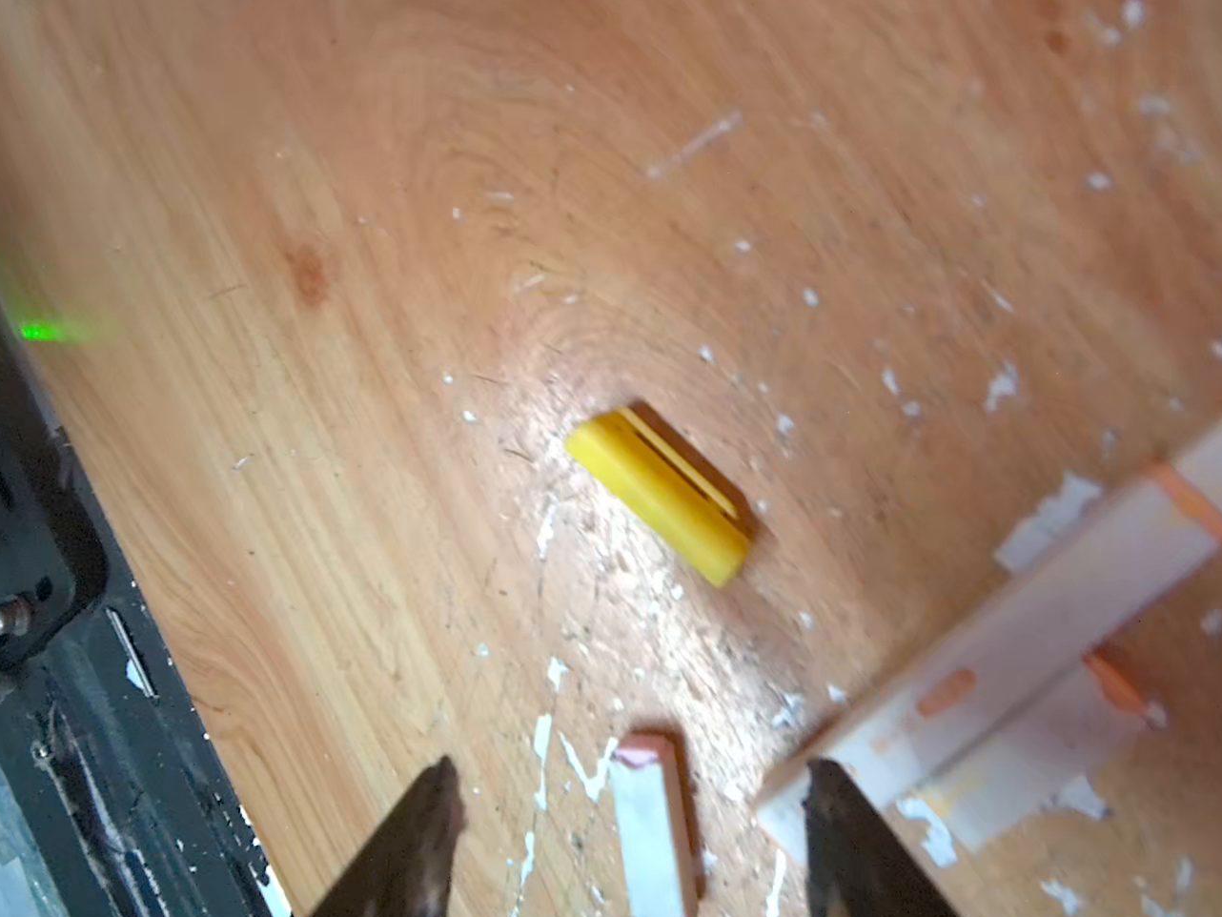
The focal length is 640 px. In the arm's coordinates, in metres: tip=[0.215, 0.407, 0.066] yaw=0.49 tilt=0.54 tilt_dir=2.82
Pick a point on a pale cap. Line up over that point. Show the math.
Pale cap: pixel (658, 848)
Going straight down, the gripper lands at: (708, 663)
Offset right in the picture ≈ -0.008 m
Offset up in the picture ≈ -0.036 m
Picture right, in the arm's axes = (cos(yaw), sin(yaw)) = (cos(0.49), sin(0.49)) = (0.882, 0.471)
Picture up, in the arm's axes = (-sin(yaw), cos(yaw)) = (-0.471, 0.882)
Move = offset right * picture right + offset up * picture up = -0.008 * (0.882, 0.471) + (-0.036) * (-0.471, 0.882) = (0.010, -0.036) m
Goal = tip + move = (0.215, 0.407) + (0.010, -0.036) = (0.225, 0.371) m
Distance to move = sqrt(0.010^2 + (-0.036)^2) = 0.037 m
Lined up to begin with (within 0.02 m)? 0.037 >= 0.02, so no
